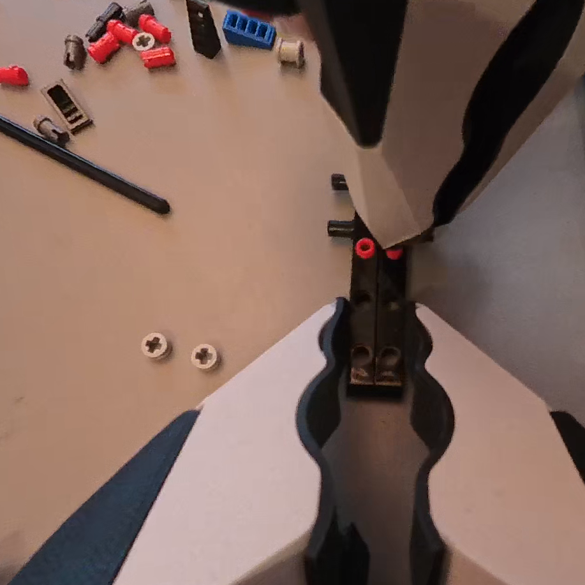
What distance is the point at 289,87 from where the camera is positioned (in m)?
0.189

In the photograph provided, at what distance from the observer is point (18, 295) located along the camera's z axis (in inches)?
6.86

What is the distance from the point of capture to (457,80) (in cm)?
8.3

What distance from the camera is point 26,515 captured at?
14.8 centimetres

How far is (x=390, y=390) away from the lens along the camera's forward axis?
0.140 m

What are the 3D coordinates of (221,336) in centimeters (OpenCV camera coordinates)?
(-1.9, 1.5, 16.0)

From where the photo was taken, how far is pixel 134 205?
0.592ft

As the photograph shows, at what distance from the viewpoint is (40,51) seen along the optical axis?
0.683 ft

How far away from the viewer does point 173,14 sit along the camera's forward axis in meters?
0.207

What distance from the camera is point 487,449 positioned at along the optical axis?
0.257 feet
